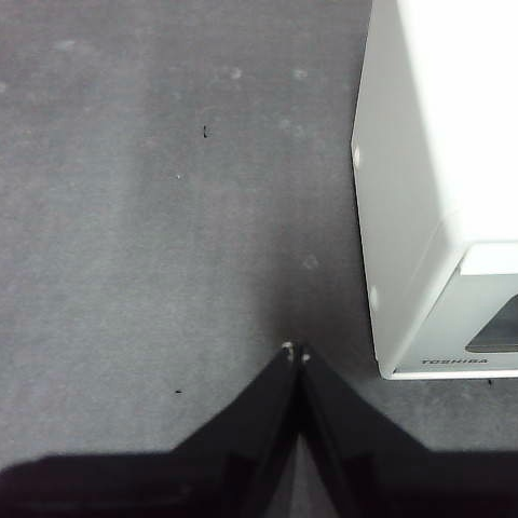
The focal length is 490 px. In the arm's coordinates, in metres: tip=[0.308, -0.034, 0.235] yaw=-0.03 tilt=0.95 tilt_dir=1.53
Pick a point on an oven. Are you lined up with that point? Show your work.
Oven: pixel (485, 141)
Where the gripper would land, going straight down: (297, 507)
Offset right in the picture ~ 0.071 m
Offset up in the picture ~ 0.099 m
Picture right, in the arm's axes = (cos(yaw), sin(yaw)) = (cos(-0.03), sin(-0.03)) = (1.000, -0.030)
Picture up, in the arm's axes = (-sin(yaw), cos(yaw)) = (0.030, 1.000)
Move = offset right * picture right + offset up * picture up = 0.071 * (1.000, -0.030) + 0.099 * (0.030, 1.000) = (0.074, 0.097) m
Goal = tip + move = (0.308, -0.034) + (0.074, 0.097) = (0.382, 0.063) m
Length of the move = sqrt(0.074**2 + 0.097**2) = 0.122 m
Lined up (within 0.02 m)? 0.122 >= 0.02, so no
